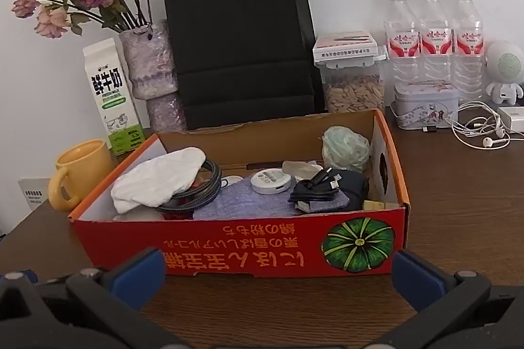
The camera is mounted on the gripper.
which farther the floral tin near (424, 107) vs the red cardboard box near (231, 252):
floral tin
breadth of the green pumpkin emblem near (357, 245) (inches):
2.4
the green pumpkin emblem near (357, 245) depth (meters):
0.270
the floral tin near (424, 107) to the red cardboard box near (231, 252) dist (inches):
15.6
